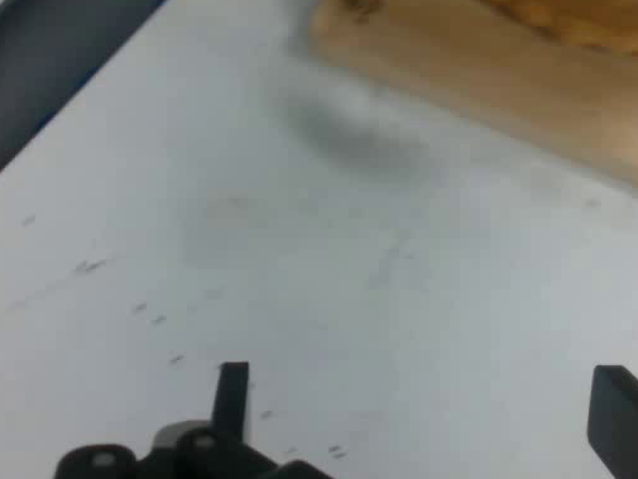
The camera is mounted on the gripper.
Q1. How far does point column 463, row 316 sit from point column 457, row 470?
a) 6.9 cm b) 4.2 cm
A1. a

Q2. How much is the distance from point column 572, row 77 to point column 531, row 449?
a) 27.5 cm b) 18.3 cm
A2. b

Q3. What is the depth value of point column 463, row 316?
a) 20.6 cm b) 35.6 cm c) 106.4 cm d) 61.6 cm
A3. b

